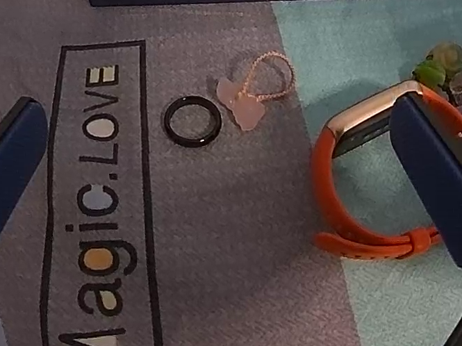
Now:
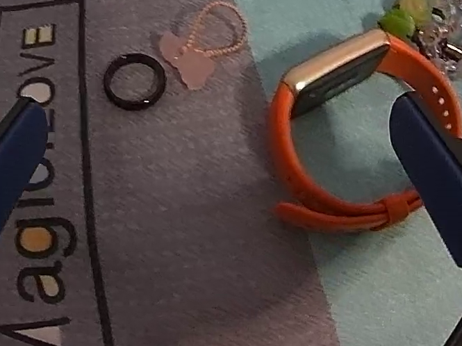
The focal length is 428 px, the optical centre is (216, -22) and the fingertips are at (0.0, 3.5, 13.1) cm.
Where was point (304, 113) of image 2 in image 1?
[343, 154]
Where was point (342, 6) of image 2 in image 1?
[380, 57]
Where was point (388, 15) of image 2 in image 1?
[422, 65]
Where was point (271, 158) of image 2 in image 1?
[313, 193]
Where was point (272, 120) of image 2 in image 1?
[315, 160]
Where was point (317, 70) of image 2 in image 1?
[358, 116]
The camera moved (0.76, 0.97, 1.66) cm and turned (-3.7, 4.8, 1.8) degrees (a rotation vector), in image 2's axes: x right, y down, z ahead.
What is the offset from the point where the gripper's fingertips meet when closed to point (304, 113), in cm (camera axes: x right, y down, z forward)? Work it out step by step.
In image 1: (343, 154)
Lens distortion: too large to triangulate
Depth by eye ≈ 13.9 cm
Right of the camera ≈ 3.0 cm
Down from the camera ≈ 4.6 cm
From the fingertips = (right, down, depth) - fingertips = (3.0, 4.6, 13.9) - (0.0, 3.5, 13.1) = (3.0, 1.1, 0.8) cm
Would closing now pinch that exact spot? maybe
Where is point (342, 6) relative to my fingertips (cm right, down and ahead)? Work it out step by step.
In image 1: (380, 57)
Lens distortion: too large to triangulate
Depth by eye ≈ 17.6 cm
Right of the camera = (x - centre x) · depth / focal length = (342 - 216) · 17.6 / 428 = 5.2 cm
Down from the camera = (y - centre y) · depth / focal length = (6 - (-22)) · 17.6 / 428 = 1.2 cm
From the fingertips = (right, down, depth) - fingertips = (5.2, 1.2, 17.6) - (0.0, 3.5, 13.1) = (5.2, -2.3, 4.5) cm
Would closing now pinch that exact spot? no
